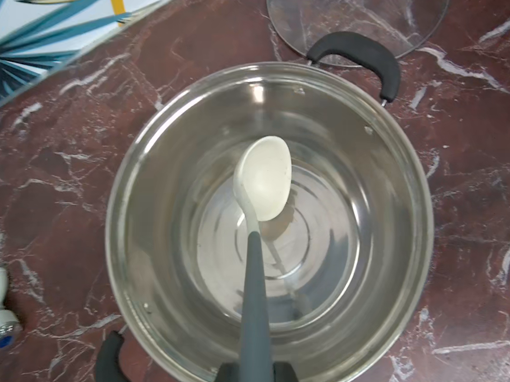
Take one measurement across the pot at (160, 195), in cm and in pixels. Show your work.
Real span ≈ 25.8 cm
Edges: (106, 220), (432, 237)
Span in pixels = √((432 − 106)² + (237 − 220)²) = 326 px
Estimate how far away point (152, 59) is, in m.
0.45
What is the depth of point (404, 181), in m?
0.25
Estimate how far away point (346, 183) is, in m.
0.34
